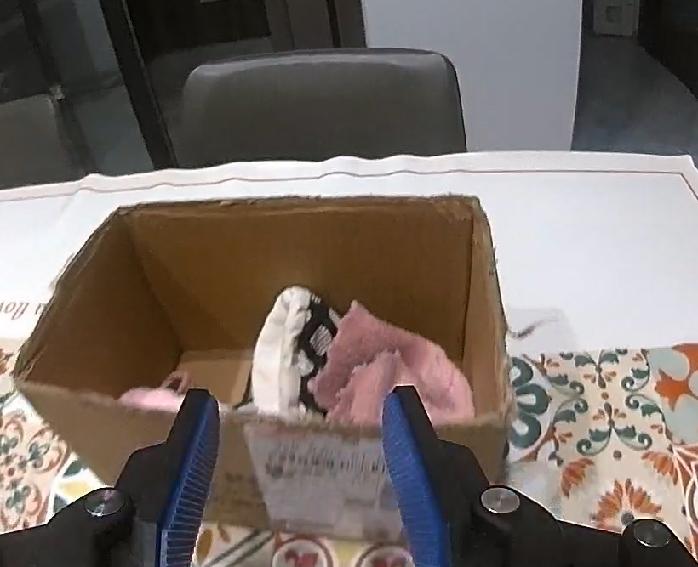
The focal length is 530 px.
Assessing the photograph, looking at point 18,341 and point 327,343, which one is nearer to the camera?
point 327,343

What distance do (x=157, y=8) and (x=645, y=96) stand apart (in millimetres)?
2981

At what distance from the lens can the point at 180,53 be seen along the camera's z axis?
3055 mm

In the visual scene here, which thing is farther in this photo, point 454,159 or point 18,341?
point 454,159

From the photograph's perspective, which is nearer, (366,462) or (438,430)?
(438,430)

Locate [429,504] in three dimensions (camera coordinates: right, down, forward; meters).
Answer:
(0.014, 0.038, 0.084)

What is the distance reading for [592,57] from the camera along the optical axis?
263.6 centimetres

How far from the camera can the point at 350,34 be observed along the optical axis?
50.24 inches

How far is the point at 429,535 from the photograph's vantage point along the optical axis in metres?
0.080

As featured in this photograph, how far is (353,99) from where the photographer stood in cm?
61.0

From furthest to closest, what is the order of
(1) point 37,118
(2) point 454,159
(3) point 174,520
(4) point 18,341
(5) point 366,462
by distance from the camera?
(1) point 37,118, (2) point 454,159, (4) point 18,341, (5) point 366,462, (3) point 174,520

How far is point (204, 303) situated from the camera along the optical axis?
0.366 m

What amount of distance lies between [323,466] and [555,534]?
0.153 m

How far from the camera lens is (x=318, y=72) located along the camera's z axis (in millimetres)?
608

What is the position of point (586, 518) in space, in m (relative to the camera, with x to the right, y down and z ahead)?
(0.154, 0.149, 0.287)

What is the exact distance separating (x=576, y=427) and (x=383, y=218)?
0.658 ft

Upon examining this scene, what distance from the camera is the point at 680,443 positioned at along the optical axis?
0.310 m

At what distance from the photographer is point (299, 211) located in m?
0.301

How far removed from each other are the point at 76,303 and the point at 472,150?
1.374m

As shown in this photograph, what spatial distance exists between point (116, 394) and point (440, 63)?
1.636ft

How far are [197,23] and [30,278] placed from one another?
10.051ft

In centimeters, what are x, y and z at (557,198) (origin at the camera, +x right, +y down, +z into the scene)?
(22.3, -8.8, 52.2)

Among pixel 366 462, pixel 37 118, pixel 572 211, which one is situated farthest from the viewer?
pixel 37 118
